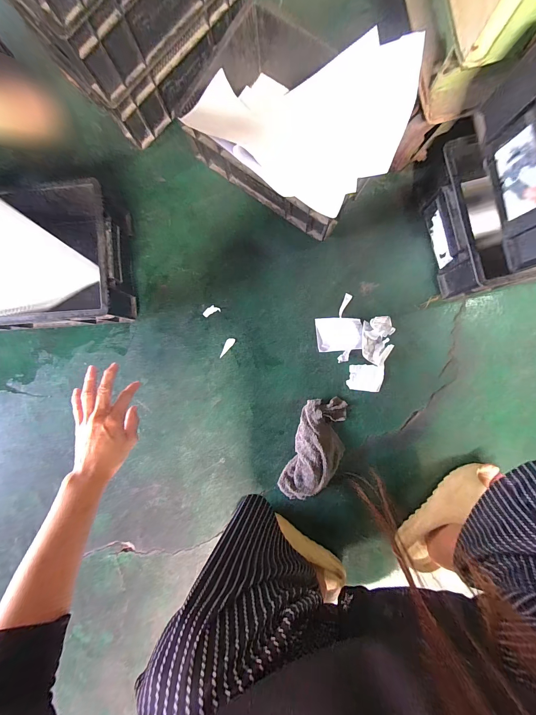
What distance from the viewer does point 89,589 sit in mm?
602

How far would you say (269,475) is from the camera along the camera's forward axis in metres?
0.588

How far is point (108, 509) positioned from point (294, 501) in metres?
0.400

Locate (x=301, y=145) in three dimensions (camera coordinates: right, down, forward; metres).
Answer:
(0.055, -0.349, 0.458)

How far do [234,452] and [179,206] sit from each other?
54.8 cm

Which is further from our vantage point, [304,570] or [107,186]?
[107,186]

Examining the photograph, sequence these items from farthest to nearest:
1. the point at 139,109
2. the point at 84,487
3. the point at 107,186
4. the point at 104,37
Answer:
1. the point at 107,186
2. the point at 139,109
3. the point at 104,37
4. the point at 84,487

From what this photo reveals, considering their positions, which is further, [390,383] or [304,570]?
[390,383]

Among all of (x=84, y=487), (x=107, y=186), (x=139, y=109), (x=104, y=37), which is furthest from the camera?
(x=107, y=186)

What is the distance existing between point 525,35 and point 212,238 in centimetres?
53.4

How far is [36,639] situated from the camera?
0.905 ft

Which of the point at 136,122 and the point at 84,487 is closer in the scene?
the point at 84,487

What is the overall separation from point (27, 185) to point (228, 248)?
42.9cm

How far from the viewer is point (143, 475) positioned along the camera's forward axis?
1.970 feet

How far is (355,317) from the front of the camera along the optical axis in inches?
22.59

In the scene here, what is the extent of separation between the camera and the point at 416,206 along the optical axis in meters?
0.565

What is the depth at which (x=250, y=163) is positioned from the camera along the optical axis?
43.7 cm

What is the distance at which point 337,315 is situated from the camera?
0.580 metres

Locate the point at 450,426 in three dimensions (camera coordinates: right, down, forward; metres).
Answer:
(0.376, 0.142, 0.572)

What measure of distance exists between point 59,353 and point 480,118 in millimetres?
869

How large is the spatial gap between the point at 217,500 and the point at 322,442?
0.845ft

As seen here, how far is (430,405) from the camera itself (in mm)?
569

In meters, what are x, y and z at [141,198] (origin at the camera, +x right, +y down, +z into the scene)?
(-0.277, -0.348, 0.608)
